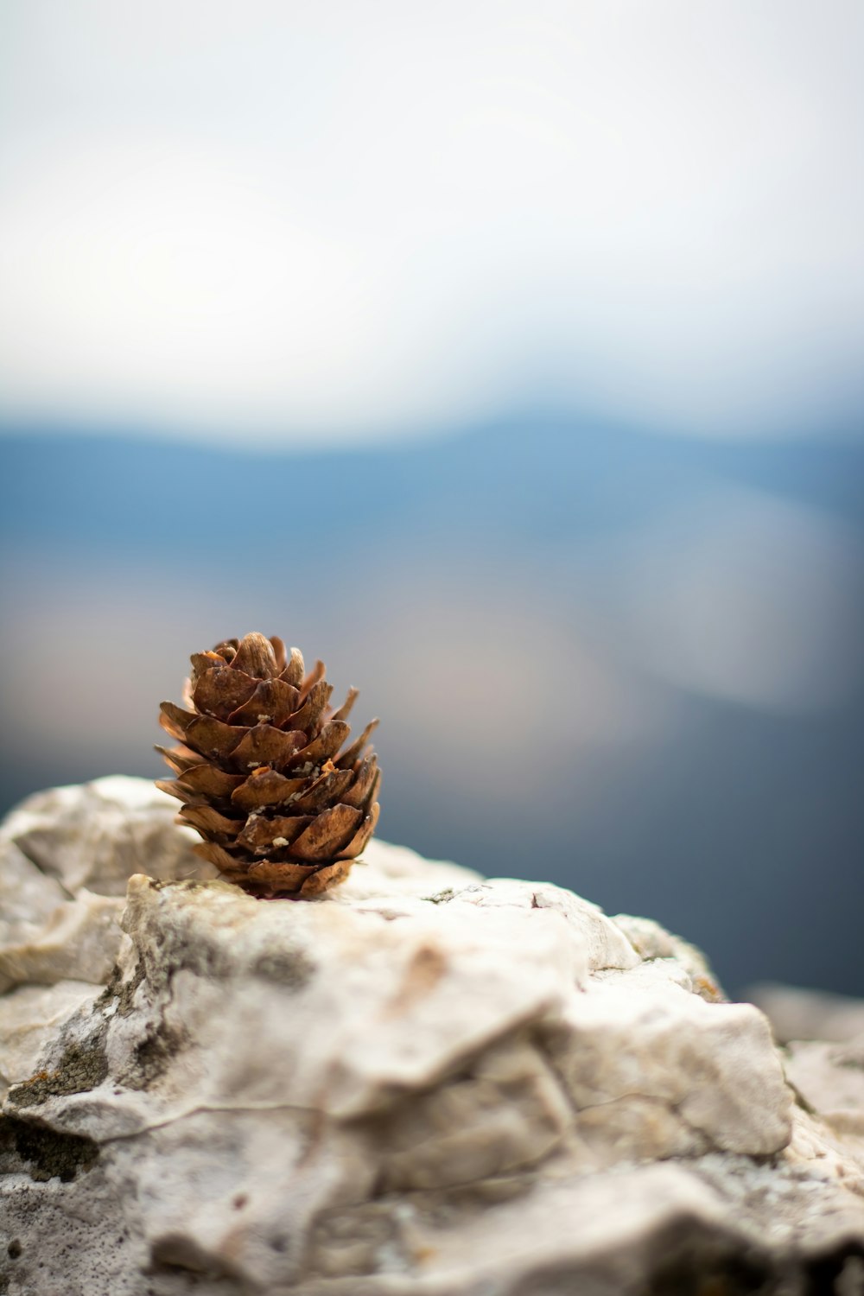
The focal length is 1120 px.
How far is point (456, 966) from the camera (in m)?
0.118
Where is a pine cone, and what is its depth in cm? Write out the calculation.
Pixel: (271, 769)
Endpoints: (222, 644), (318, 893)
Size in pixels = √((318 − 222)² + (893 − 644)²) = 267 px
Physical size ≈ 3.4 cm
Depth = focal length × physical size ÷ size in pixels = 1120 × 3.4 ÷ 267 = 14.3 cm
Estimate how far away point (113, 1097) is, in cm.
12.7
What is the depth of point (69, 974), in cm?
18.1
